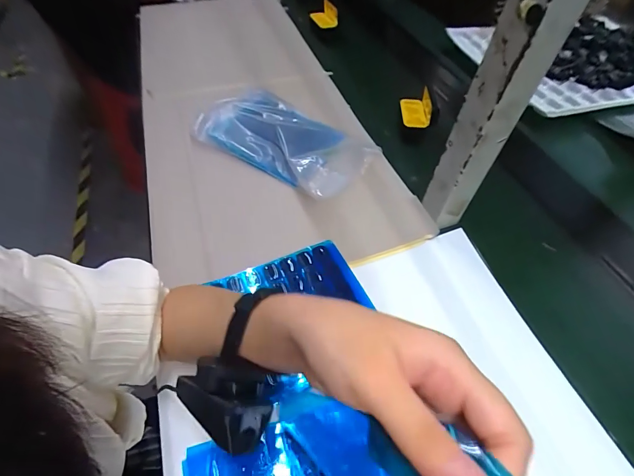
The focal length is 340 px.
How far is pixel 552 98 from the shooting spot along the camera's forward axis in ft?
2.16

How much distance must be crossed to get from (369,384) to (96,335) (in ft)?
0.70

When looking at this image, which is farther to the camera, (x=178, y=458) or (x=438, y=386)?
(x=178, y=458)

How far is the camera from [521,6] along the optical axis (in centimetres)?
25.7

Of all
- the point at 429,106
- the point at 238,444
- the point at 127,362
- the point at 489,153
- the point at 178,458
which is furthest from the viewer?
the point at 429,106

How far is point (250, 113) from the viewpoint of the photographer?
59.1 cm

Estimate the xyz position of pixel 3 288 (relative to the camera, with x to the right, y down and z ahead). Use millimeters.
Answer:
(-186, 30, 201)

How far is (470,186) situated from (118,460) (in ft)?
1.44

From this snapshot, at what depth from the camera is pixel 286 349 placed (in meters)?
0.18

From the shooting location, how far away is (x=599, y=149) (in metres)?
0.66

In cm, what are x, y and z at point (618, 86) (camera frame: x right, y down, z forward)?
(61.4, -30.8, 69.0)

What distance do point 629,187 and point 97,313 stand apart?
939mm

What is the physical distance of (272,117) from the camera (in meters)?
0.58

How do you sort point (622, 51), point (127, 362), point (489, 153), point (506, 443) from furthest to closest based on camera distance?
1. point (622, 51)
2. point (489, 153)
3. point (127, 362)
4. point (506, 443)

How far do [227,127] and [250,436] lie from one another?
0.52m

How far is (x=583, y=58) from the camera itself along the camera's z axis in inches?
29.86

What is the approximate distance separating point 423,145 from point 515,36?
31.5 centimetres

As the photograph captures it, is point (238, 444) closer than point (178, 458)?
Yes

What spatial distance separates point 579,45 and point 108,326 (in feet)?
3.36

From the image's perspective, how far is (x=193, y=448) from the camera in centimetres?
30.5

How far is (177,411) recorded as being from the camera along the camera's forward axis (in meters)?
0.32

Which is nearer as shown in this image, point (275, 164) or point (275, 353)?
point (275, 353)

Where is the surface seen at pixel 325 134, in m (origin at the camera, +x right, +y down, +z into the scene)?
(0.013, -0.167, 0.547)
